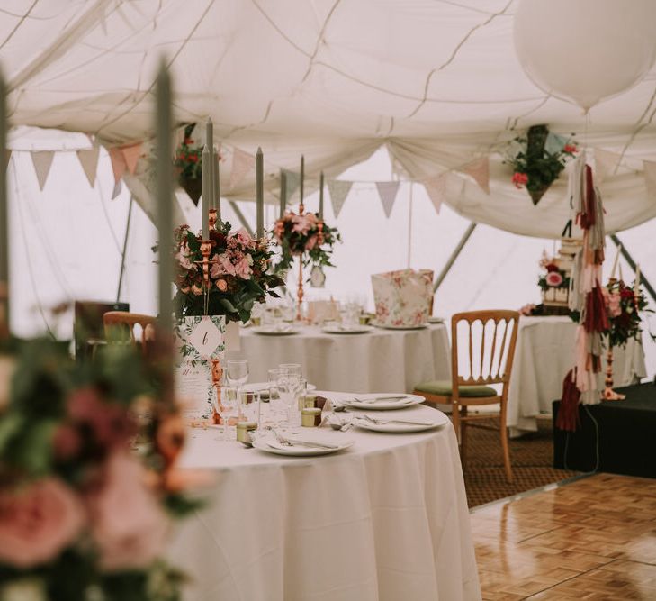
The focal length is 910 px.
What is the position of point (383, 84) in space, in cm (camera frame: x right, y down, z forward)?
(44, -169, 712)

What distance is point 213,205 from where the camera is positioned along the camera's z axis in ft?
9.66

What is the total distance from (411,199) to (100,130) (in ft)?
10.1

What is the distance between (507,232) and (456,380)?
435 cm

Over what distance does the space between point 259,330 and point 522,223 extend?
3.88 meters

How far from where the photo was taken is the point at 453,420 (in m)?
5.42

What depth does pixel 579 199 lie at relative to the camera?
5.10m

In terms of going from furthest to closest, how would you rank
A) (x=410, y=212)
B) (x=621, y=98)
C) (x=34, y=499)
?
(x=410, y=212) → (x=621, y=98) → (x=34, y=499)

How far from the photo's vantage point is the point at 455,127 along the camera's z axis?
8.09 m

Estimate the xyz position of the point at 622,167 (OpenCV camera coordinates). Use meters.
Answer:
(2.62, -1.19, 8.12)

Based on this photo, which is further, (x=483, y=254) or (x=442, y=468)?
(x=483, y=254)

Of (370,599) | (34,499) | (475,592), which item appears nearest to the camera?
(34,499)

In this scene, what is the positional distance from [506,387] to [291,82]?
10.1 feet

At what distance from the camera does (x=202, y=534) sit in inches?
82.9

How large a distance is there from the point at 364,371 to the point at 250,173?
12.1 feet

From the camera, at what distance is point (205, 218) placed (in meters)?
2.50

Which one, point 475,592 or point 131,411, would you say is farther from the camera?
point 475,592

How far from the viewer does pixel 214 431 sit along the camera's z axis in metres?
2.60

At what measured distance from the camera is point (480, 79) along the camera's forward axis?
23.0 feet

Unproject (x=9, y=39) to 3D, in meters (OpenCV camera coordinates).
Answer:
(-1.80, -1.47, 5.14)

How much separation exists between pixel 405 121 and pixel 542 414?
277cm

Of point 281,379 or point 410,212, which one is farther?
point 410,212

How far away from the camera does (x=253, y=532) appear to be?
7.04ft
